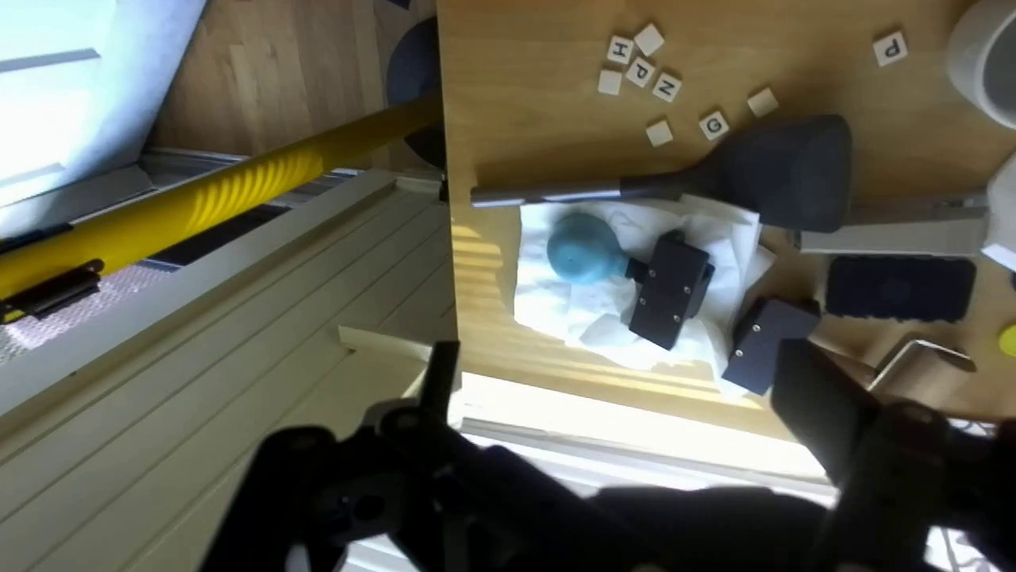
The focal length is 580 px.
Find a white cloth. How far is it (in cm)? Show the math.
Location: (580, 314)
Endpoints: (519, 255), (740, 301)
Apparent span = √((740 - 519)² + (301 - 255)²) = 226 px
Physical span ≈ 22.0 cm
Distance from the camera = focal length · physical span / apparent span = 580 · 22.0 / 226 = 56.5 cm
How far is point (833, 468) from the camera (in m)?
0.132
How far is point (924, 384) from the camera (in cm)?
51.6
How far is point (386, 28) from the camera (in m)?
1.343
